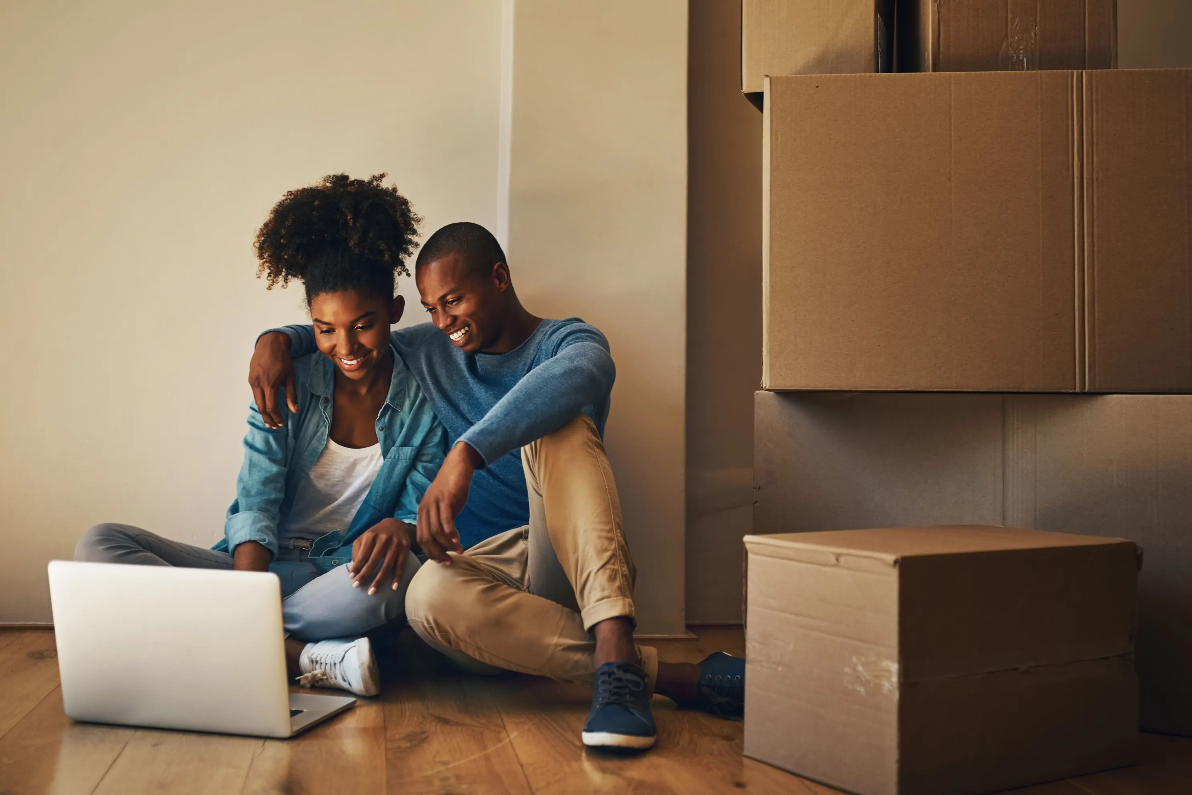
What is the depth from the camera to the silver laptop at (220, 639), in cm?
105.9
